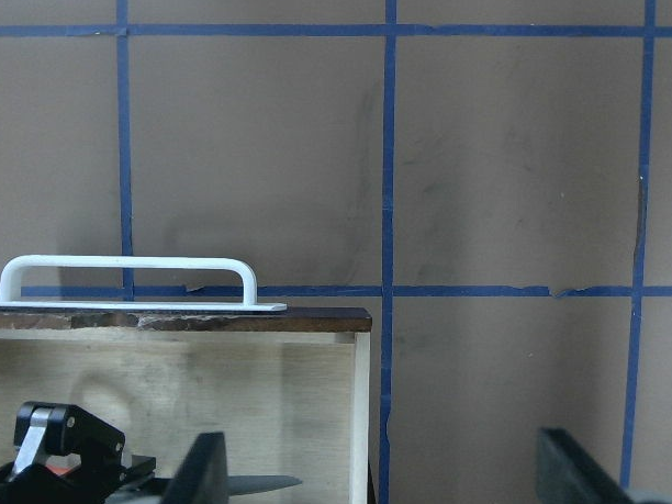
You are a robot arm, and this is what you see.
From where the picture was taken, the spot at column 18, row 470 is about 23.7 centimeters away.
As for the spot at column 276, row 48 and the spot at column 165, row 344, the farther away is the spot at column 276, row 48.
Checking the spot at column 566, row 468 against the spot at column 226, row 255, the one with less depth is the spot at column 566, row 468.
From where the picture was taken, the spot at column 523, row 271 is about 48.1 centimeters away.
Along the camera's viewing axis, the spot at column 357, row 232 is 47.9 centimeters out.
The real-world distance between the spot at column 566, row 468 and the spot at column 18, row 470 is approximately 23.8 centimeters.
